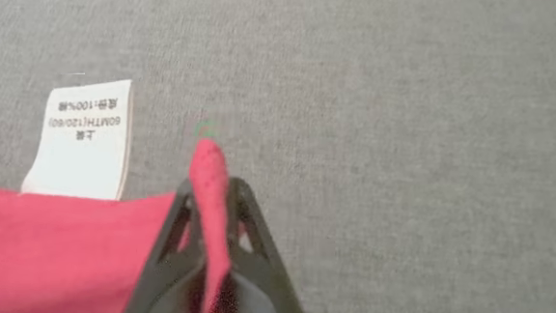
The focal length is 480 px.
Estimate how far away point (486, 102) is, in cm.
19.8
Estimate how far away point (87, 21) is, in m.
0.25
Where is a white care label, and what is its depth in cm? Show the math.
Location: (83, 142)
Edges: (40, 133), (127, 140)
Size in the image = √((127 − 40)² + (140 − 133)²) = 87 px
True size ≈ 3.9 cm
Distance from the camera = focal length × true size / size in the image = 480 × 3.9 / 87 = 21.5 cm
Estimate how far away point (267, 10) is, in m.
0.24
